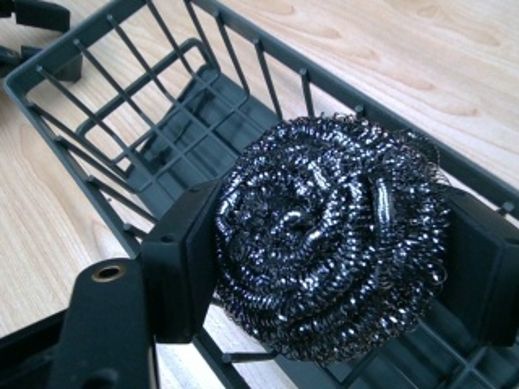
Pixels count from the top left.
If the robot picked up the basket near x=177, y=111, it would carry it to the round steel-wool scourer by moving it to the right in the frame.
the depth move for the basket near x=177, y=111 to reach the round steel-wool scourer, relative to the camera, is closer
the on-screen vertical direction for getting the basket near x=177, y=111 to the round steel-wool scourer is down
